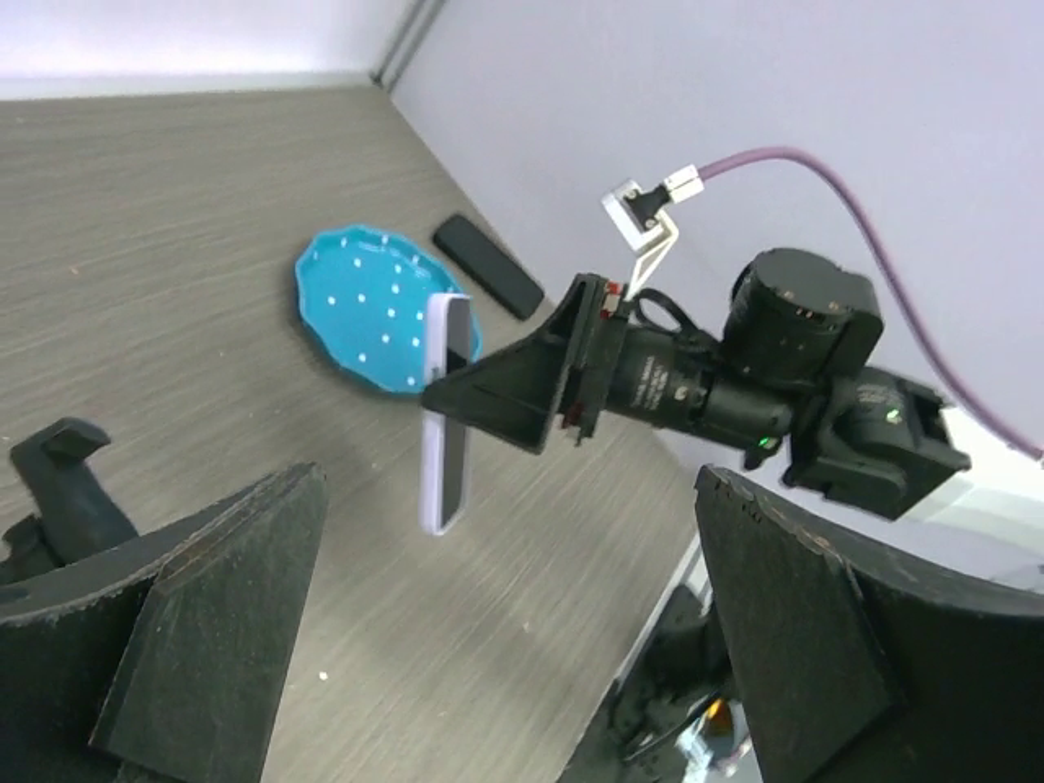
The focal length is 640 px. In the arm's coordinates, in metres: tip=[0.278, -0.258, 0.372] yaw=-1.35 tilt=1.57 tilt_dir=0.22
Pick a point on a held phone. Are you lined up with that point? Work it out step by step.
Held phone: at (444, 477)
Where the gripper would land, going straight down: (166, 740)
Gap right in the picture ~ 0.084 m
Gap up in the picture ~ 0.129 m
Picture right, in the arm's axes = (cos(yaw), sin(yaw)) = (cos(-1.35), sin(-1.35)) = (0.219, -0.976)
Picture up, in the arm's axes = (-sin(yaw), cos(yaw)) = (0.976, 0.219)
Move = gap right * picture right + gap up * picture up = 0.084 * (0.219, -0.976) + 0.129 * (0.976, 0.219) = (0.144, -0.054) m
New position = tip + move = (0.278, -0.258) + (0.144, -0.054) = (0.422, -0.312) m
Distance to move = sqrt(0.144**2 + (-0.054)**2) = 0.154 m
Lined up (within 0.02 m)? 0.154 >= 0.02, so no
